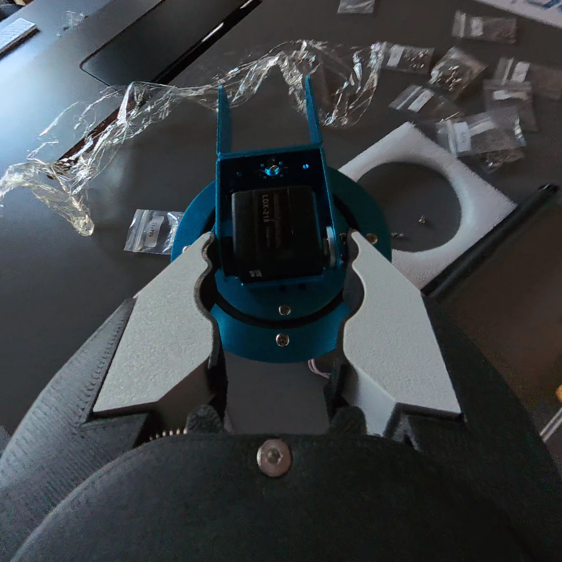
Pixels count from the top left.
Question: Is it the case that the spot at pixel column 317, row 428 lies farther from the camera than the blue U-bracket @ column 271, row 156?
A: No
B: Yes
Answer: B

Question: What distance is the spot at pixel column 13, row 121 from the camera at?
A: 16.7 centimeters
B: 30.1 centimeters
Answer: B

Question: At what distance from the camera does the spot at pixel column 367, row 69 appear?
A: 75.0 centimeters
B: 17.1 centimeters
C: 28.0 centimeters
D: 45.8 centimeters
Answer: C

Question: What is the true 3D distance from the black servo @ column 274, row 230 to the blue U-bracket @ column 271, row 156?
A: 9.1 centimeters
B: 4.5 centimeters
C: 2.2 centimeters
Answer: B

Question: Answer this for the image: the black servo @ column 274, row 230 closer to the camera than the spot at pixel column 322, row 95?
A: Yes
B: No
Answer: A

